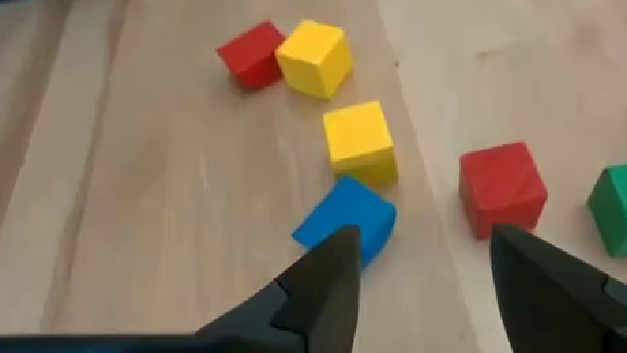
Prompt: If you're looking at the blue block at x=353, y=205 in the image and want to look at the red block at x=247, y=53 next, which way do you shift your gaze, right or left?
Response: left

Prompt: If the arm must stay on the far side of the red block at x=247, y=53 from the blue block at x=353, y=205, which side of the red block at x=247, y=53 should it be on, left or right?
Response: left

